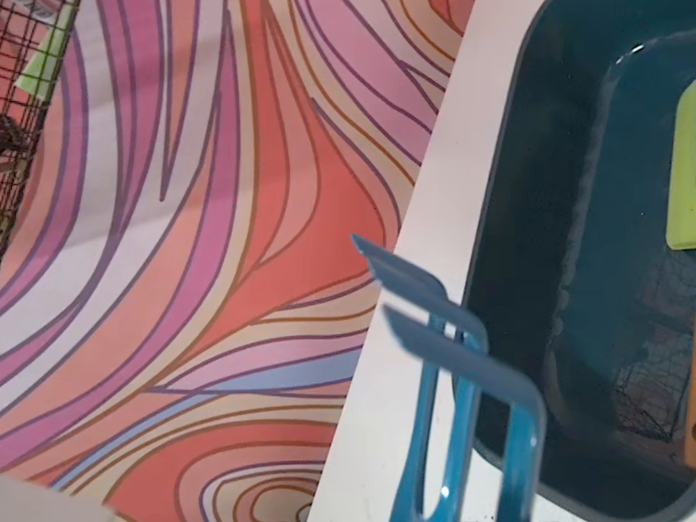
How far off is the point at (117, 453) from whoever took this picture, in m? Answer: From where the picture was taken, the point at (117, 453) is about 0.58 meters away.
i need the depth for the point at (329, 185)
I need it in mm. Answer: From where the picture was taken, the point at (329, 185) is about 578 millimeters away.
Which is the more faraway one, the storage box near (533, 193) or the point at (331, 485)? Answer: Between the storage box near (533, 193) and the point at (331, 485), the greater distance from the camera belongs to the point at (331, 485).
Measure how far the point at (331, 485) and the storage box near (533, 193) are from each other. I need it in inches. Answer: The vector from the point at (331, 485) to the storage box near (533, 193) has a length of 12 inches.
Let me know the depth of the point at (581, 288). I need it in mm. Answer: In camera coordinates, the point at (581, 288) has a depth of 348 millimeters.
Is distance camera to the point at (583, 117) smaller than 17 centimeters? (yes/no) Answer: no
